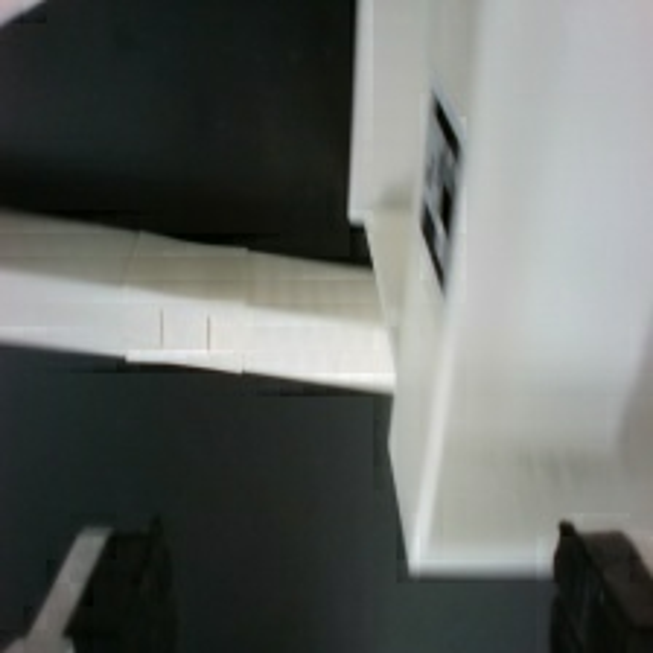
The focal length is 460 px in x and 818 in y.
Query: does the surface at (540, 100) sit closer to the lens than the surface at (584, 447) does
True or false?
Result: true
